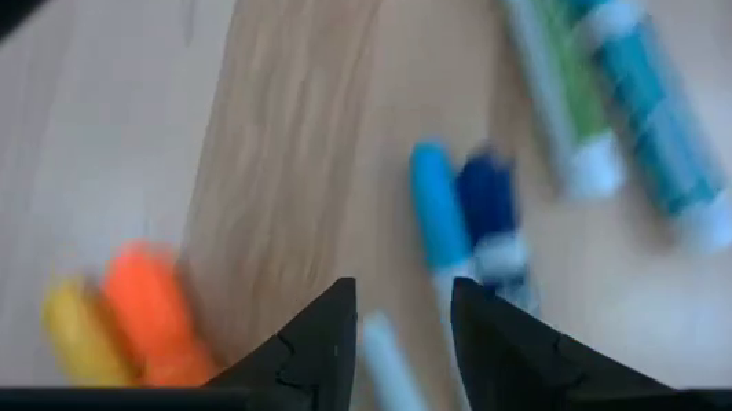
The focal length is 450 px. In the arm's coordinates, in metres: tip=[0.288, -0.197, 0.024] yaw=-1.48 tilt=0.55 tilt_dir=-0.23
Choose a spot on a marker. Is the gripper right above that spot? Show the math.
Marker: at (673, 156)
Going straight down, the gripper lands at: (378, 300)
Gap right in the picture ≈ 0.098 m
Gap up in the picture ≈ 0.048 m
Picture right, in the arm's axes = (cos(yaw), sin(yaw)) = (cos(-1.48), sin(-1.48)) = (0.091, -0.996)
Picture up, in the arm's axes = (-sin(yaw), cos(yaw)) = (0.996, 0.091)
Move = gap right × picture right + gap up × picture up = 0.098 × (0.091, -0.996) + 0.048 × (0.996, 0.091) = (0.057, -0.093) m
Goal = tip + move = (0.288, -0.197) + (0.057, -0.093) = (0.345, -0.290) m
Length of the move = √(0.057² + (-0.093)²) = 0.109 m
Lined up (within 0.02 m)? 0.109 ≥ 0.02, so no
